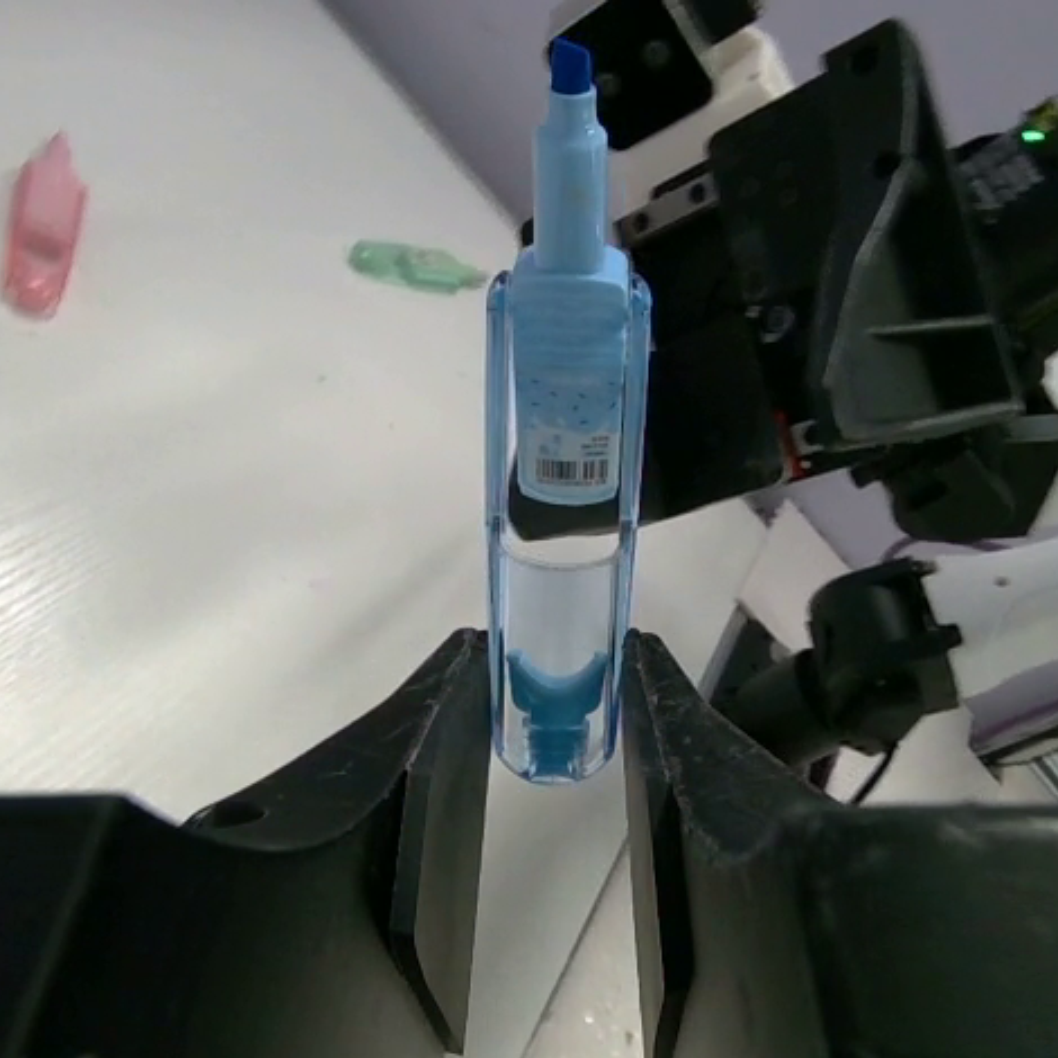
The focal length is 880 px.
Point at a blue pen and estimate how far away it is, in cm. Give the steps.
Pixel: (568, 343)
Edge pixels: (551, 782), (579, 49)
Size in the image = sqrt((579 - 551)^2 + (782 - 49)^2) = 734 px
Actual size: about 10.8 cm
Distance from the camera = focal length * actual size / size in the image = 880 * 10.8 / 734 = 12.9 cm
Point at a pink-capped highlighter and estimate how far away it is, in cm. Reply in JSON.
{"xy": [48, 201], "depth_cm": 38.6}
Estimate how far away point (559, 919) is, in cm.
38.8
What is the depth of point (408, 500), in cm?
46.4
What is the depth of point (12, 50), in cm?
43.7
